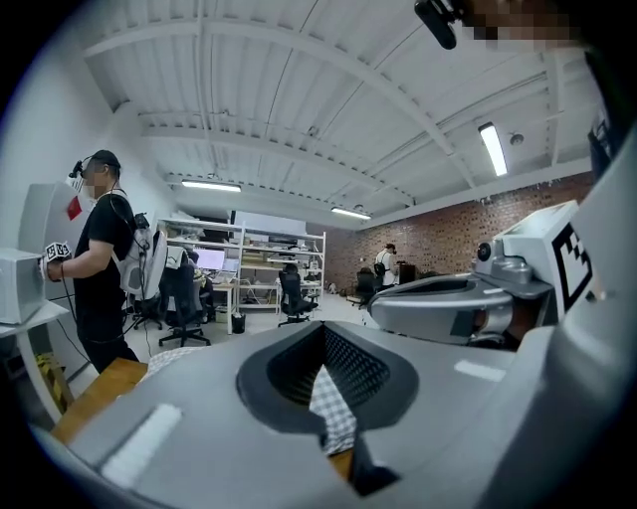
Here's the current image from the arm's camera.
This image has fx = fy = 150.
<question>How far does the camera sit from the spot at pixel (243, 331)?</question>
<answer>The spot at pixel (243, 331) appears at a camera distance of 265 centimeters.</answer>
